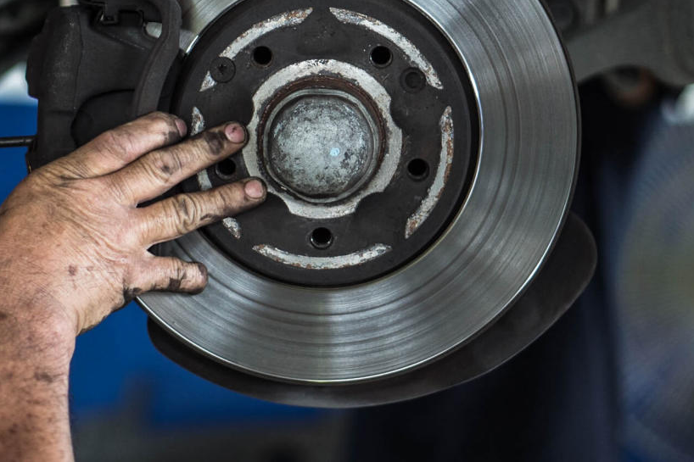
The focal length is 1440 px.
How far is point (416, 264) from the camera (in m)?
0.86
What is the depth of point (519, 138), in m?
0.85
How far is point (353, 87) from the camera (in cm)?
83.3
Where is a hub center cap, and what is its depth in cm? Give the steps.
Pixel: (321, 144)
Edge pixels: (271, 117), (373, 173)
Apparent span = √((373 - 271)² + (173 - 117)²) = 116 px
True span ≈ 6.6 cm
Depth = focal length · true span / apparent span = 1440 · 6.6 / 116 = 81.9 cm
